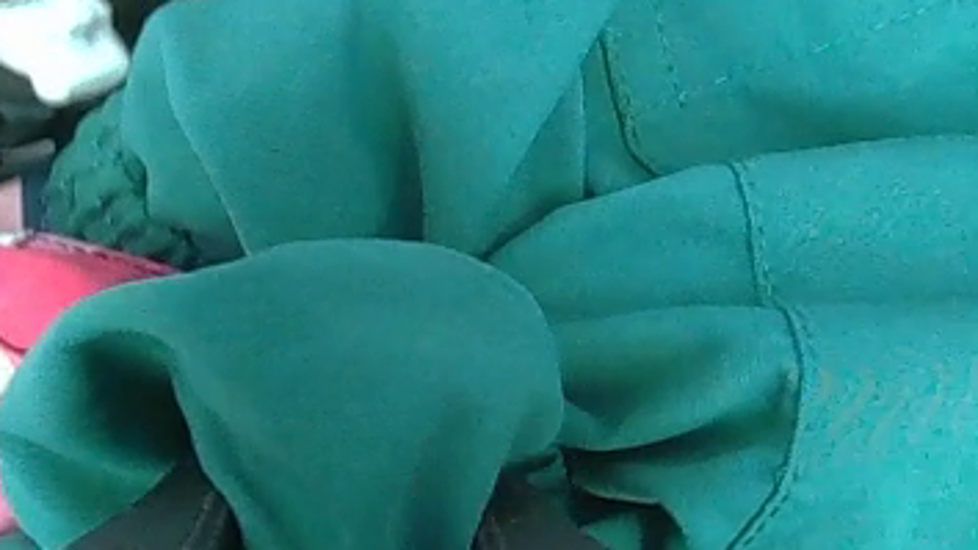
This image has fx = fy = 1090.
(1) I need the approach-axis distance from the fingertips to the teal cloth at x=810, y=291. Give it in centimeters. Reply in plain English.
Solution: It's 0.8 cm.
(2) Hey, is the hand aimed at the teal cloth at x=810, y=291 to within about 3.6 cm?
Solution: Nope
